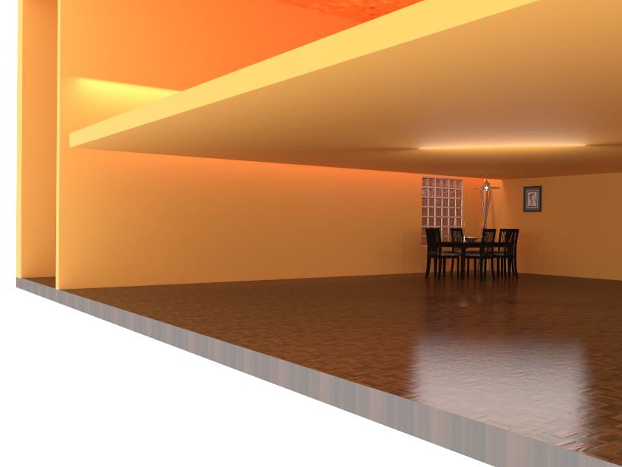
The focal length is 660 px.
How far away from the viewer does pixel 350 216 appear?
10774mm

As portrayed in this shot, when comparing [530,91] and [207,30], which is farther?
[207,30]

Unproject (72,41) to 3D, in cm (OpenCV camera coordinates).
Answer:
(-297, -239, 806)

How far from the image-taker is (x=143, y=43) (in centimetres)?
861

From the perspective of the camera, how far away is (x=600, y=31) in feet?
9.82

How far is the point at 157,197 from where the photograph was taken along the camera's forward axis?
8763 mm

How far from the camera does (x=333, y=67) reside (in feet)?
12.1

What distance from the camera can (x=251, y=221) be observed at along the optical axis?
9646 mm

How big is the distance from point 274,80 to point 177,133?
252 cm

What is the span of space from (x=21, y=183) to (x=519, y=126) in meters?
7.24

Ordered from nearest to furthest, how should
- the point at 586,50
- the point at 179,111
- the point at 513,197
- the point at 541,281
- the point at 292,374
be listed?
1. the point at 586,50
2. the point at 292,374
3. the point at 179,111
4. the point at 541,281
5. the point at 513,197

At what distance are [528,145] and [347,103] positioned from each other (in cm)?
317

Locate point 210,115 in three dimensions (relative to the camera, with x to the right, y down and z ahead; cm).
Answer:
(-82, -96, 532)

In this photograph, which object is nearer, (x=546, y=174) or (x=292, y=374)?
(x=292, y=374)

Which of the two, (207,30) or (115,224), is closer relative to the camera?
(115,224)

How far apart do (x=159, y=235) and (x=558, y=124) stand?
5278mm

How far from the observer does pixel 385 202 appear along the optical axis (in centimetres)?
1122

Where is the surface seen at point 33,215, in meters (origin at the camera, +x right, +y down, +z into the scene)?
(-4.17, -0.27, 9.72)

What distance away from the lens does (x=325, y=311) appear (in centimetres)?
631

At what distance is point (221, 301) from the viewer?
274 inches

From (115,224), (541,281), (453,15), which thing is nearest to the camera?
(453,15)

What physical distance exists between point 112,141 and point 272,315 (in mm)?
2716

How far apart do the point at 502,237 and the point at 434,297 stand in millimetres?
4340
